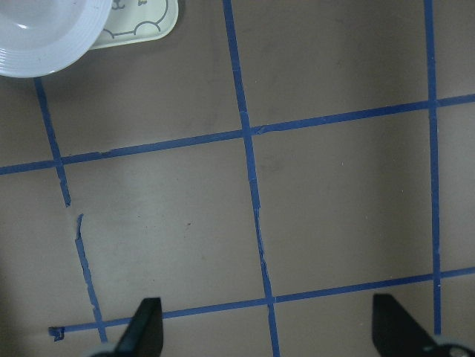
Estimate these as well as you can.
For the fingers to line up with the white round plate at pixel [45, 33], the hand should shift 9.6 inches to the left.
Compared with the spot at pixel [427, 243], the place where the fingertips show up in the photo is lower.
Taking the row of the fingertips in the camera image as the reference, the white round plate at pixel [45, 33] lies above it.
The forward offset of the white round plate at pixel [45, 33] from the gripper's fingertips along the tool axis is 10.6 inches.
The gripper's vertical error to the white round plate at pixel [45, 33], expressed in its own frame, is 8.2 inches up.
